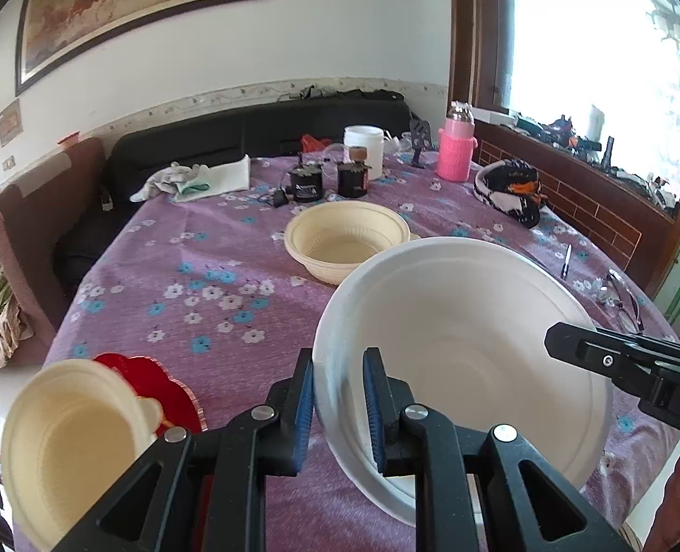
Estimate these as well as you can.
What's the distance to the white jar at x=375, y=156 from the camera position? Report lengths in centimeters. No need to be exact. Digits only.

57

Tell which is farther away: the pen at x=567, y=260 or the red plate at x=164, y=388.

pen

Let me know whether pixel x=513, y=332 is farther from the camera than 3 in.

yes

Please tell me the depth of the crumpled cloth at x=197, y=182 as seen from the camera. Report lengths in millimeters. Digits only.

568

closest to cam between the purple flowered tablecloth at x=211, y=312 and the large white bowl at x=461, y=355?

large white bowl

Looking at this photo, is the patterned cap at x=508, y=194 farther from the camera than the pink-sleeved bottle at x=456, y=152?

no

